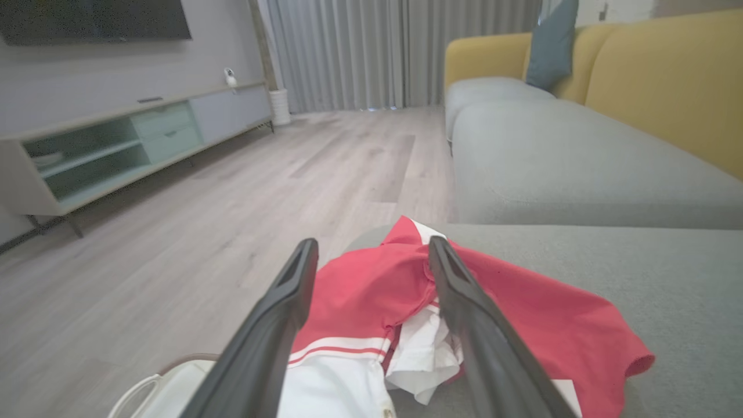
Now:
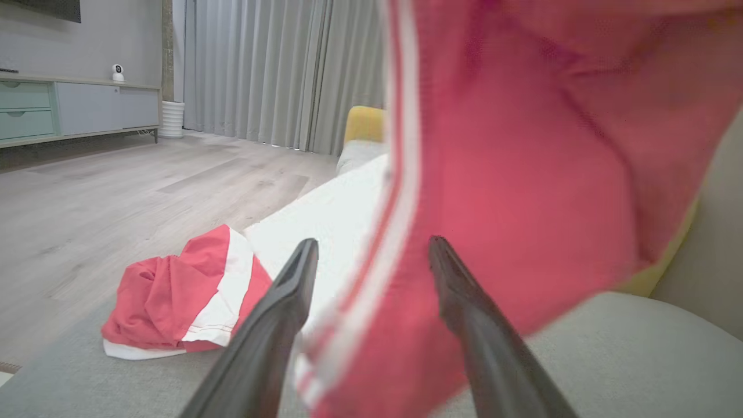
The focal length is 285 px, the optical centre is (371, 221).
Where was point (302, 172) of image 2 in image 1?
[407, 131]
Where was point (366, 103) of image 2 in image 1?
[463, 36]
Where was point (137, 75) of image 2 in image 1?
[244, 73]
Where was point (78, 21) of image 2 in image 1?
[189, 38]
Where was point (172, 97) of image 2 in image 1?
[275, 86]
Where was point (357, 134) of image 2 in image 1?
[459, 74]
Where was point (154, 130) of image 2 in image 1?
[269, 121]
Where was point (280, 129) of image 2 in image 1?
[374, 91]
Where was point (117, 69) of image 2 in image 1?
[229, 73]
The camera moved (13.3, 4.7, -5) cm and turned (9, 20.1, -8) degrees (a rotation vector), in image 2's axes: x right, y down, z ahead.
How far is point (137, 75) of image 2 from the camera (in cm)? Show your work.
In image 1: (244, 73)
Lens distortion: too large to triangulate
Depth by eye ~ 259.8 cm
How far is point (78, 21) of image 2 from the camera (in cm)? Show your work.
In image 1: (189, 38)
Lens distortion: too large to triangulate
Depth by eye ~ 184.6 cm
